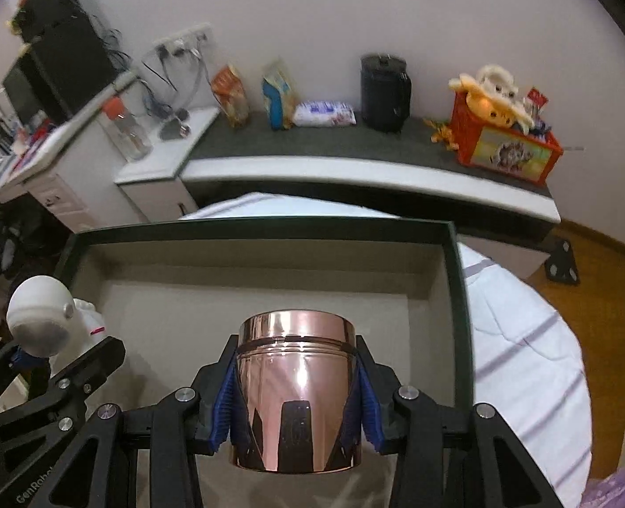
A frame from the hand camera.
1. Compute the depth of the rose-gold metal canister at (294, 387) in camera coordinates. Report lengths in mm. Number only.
75
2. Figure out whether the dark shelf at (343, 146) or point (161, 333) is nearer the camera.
point (161, 333)
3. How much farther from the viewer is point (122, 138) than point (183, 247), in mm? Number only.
547
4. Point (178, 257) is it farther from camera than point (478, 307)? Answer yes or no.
Yes
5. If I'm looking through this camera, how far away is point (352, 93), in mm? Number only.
797
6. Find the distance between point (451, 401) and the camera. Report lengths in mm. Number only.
94
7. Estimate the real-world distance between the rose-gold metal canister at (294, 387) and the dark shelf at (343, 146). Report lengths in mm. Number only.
727
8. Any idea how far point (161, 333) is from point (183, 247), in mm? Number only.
64
